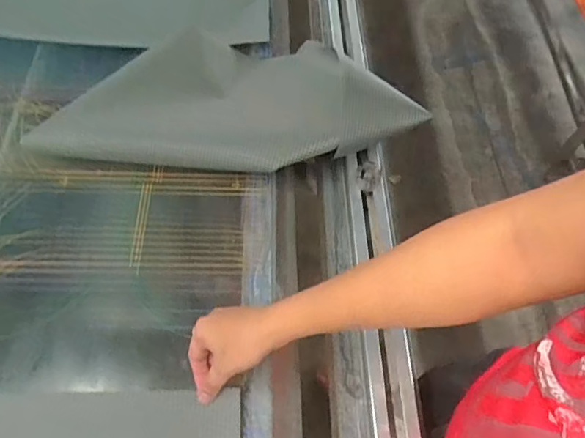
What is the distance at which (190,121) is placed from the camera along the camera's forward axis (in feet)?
2.256

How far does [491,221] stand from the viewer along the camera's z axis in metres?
0.359

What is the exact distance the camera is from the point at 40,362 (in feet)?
1.784

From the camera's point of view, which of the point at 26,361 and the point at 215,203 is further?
the point at 215,203

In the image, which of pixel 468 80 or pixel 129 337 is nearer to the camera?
pixel 129 337

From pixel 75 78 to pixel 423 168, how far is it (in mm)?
1216

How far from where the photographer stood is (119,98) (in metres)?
0.727

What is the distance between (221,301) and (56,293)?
200mm

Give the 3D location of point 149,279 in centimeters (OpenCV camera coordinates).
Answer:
(-18.1, 7.6, 61.2)

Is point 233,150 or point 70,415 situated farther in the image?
point 233,150

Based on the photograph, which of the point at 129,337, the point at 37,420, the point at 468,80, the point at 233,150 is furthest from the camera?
the point at 468,80

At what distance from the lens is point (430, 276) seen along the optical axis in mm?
394

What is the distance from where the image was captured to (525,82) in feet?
6.182

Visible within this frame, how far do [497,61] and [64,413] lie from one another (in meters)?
1.972

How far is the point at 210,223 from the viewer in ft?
2.182

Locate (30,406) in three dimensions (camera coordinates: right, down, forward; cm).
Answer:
(-27.6, 19.7, 51.2)

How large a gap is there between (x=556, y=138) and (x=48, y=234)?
1668 millimetres

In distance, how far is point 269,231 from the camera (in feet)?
2.187

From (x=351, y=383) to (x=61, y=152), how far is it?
495 mm

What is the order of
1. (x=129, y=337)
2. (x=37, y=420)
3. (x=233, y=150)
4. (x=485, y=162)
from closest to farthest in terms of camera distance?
(x=37, y=420)
(x=129, y=337)
(x=233, y=150)
(x=485, y=162)

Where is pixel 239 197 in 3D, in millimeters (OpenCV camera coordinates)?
(-75, -31, 685)

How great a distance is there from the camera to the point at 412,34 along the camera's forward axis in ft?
6.756

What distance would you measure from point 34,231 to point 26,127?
0.591 ft
